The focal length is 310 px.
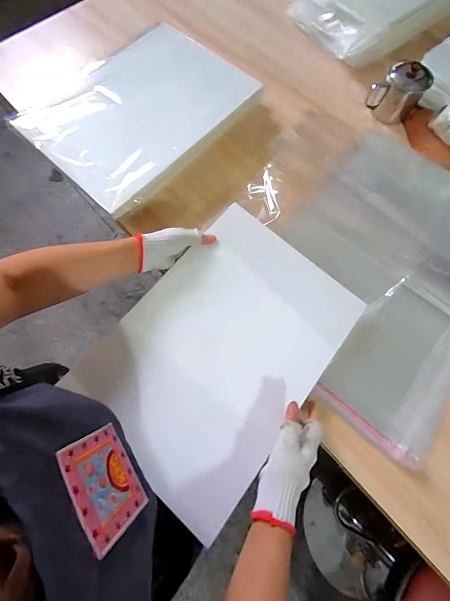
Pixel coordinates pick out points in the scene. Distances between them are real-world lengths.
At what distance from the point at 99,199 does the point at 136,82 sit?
0.290m

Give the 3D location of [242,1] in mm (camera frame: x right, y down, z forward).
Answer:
(45, -804, 742)

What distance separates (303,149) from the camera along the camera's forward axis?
0.649 metres

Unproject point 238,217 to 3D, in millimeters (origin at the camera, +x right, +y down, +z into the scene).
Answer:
(23, -154, 551)

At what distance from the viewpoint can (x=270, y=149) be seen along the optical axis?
641 millimetres

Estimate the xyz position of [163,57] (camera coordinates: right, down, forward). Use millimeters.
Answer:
(-131, -517, 600)

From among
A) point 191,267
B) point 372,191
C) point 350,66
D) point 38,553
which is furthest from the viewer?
point 350,66

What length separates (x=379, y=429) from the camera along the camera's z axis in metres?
0.520

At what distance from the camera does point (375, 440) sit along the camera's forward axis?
52.0cm

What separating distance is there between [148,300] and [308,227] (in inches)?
13.56

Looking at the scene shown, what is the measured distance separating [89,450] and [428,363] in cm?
52.0

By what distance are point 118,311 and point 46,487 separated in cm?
30.4

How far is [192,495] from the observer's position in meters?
0.462

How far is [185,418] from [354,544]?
1017 mm

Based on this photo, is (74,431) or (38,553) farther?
(74,431)

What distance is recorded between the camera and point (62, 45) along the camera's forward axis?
2.489 feet

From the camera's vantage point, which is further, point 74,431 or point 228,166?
point 228,166

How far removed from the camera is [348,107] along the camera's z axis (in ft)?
2.199

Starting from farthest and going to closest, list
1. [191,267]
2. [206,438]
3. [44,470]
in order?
[191,267] > [206,438] > [44,470]

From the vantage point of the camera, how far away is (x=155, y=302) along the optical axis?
532 millimetres

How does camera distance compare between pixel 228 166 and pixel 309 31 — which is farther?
pixel 309 31

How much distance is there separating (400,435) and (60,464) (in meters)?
0.478

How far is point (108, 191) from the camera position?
1.778ft
